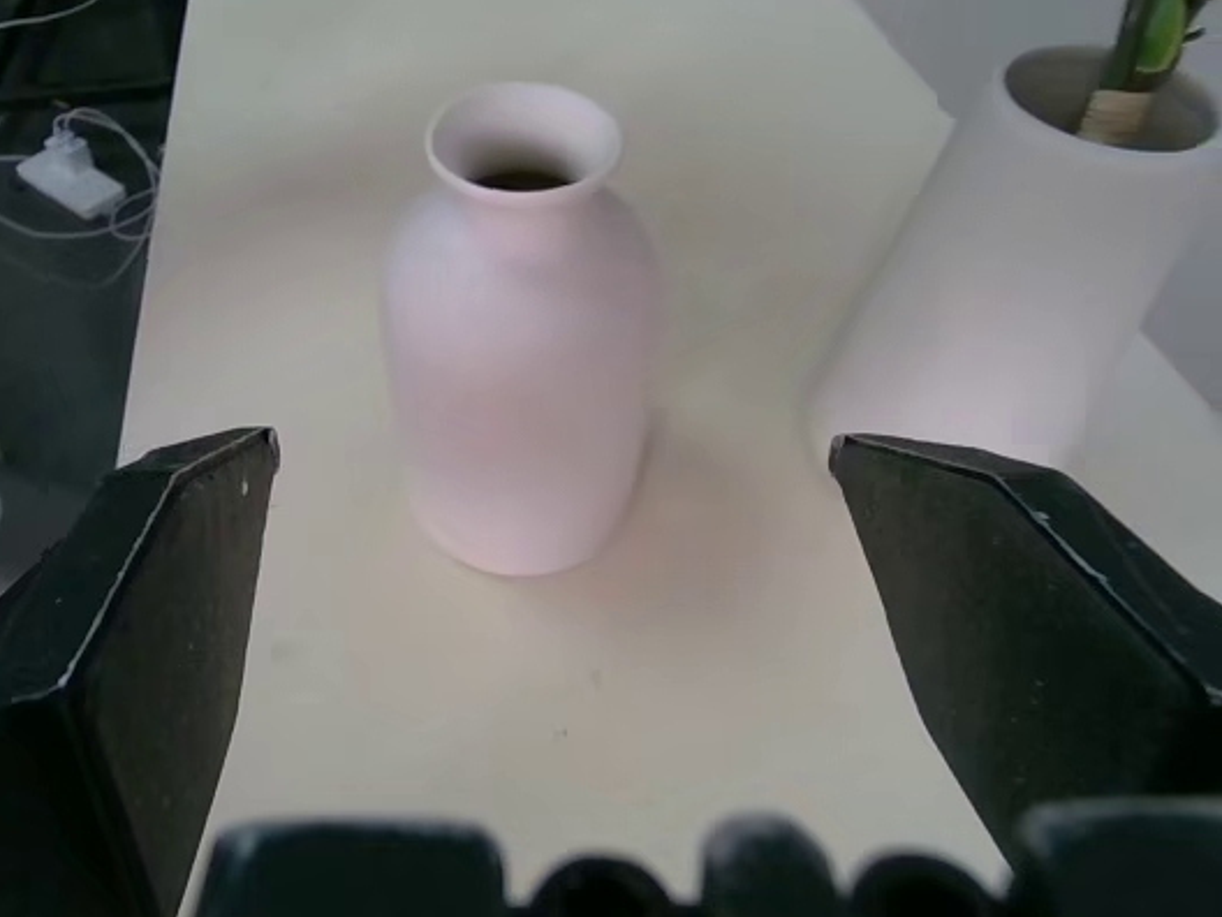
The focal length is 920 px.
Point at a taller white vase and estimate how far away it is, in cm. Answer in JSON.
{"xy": [521, 283], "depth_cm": 21.5}
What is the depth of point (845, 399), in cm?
29.0
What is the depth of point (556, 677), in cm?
27.2
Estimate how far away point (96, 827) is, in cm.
6.1
